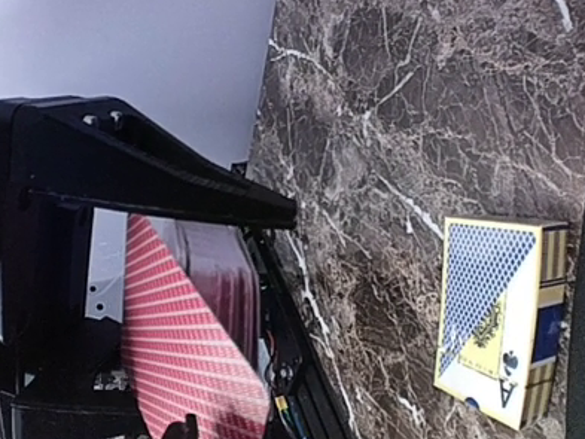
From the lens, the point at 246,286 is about 105 millimeters away.
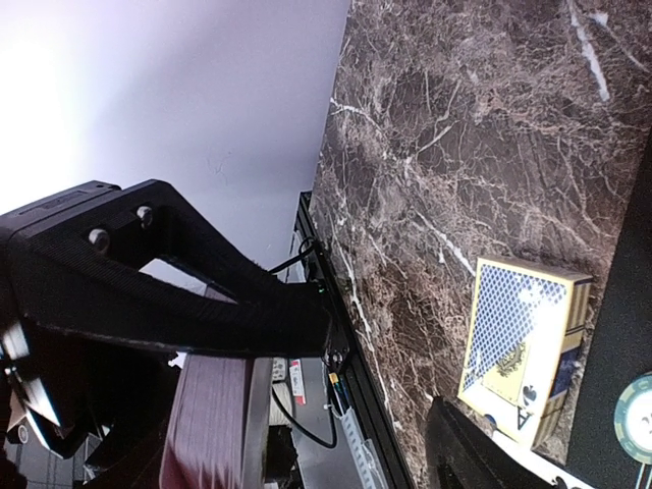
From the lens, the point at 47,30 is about 322 millimeters away.
